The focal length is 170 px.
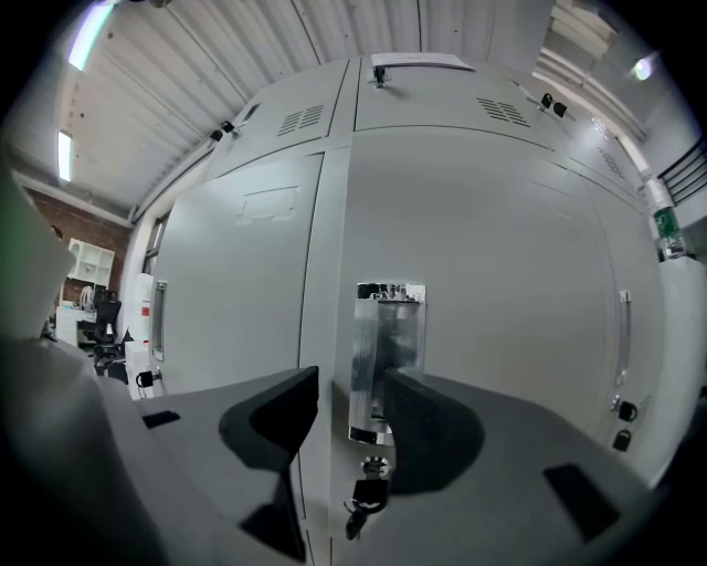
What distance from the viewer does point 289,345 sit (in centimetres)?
11.8

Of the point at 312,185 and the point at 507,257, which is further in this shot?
the point at 312,185

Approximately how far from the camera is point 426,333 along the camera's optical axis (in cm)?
9.8

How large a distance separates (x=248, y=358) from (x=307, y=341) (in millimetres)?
61

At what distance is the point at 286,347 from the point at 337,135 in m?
0.222

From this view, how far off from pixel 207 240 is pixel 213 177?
0.467 ft

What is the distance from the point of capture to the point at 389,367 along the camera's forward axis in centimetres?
10.8

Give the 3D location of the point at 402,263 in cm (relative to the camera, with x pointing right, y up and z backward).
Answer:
(3.4, 1.5, -11.0)

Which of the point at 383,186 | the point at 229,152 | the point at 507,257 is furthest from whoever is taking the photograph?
the point at 229,152

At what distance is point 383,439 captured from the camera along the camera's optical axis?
0.099 meters

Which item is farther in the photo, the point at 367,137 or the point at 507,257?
the point at 367,137

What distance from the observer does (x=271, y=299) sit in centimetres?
12.8

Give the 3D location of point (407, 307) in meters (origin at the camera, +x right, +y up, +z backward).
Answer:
(0.034, -0.014, -0.101)

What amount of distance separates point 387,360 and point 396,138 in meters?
0.202

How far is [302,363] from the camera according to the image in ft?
0.372

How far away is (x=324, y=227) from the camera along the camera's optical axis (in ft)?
0.425

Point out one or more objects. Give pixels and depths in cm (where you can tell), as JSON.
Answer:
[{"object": "chrome handle", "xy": [381, 332], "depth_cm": 11.5}, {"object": "locker door", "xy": [486, 276], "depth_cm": 9.5}, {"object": "key", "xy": [368, 492]}]

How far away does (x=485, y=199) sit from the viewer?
0.103 m
